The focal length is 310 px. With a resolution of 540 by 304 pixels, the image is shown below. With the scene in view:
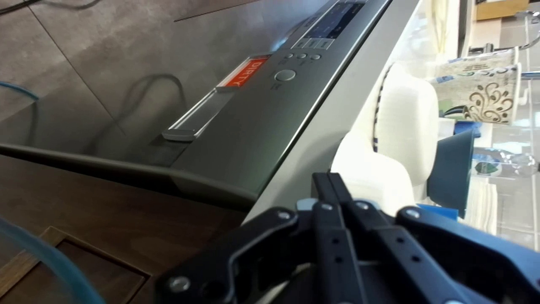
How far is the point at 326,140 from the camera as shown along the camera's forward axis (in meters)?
0.237

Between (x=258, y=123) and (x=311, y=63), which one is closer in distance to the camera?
(x=258, y=123)

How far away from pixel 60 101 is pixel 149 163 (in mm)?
679

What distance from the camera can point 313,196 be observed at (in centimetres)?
15.3

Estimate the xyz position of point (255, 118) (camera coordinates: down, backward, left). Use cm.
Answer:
(-3.2, -28.4, 1.5)

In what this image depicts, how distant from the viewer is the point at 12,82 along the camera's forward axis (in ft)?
2.322

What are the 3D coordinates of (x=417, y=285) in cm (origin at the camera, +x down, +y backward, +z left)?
(3.2, -7.6, -3.6)

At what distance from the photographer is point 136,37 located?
943 mm

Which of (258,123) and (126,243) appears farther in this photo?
(258,123)

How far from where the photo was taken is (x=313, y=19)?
42.5 centimetres

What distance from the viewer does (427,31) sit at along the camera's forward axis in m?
0.457

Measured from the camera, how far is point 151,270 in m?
0.215

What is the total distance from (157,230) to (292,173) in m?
0.116

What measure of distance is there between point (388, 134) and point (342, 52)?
0.115m

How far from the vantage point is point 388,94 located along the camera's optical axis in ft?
0.939

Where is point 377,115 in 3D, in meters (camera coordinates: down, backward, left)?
(-0.035, -0.278, -0.094)

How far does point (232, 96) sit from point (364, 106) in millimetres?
145

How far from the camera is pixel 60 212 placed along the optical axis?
303mm

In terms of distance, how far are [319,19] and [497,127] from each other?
958 mm

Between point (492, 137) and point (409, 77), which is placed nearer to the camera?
point (409, 77)

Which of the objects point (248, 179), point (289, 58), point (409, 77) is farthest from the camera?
point (289, 58)

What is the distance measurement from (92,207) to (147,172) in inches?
2.66

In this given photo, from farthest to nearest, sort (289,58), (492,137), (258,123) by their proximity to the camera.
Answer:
(492,137) > (289,58) > (258,123)
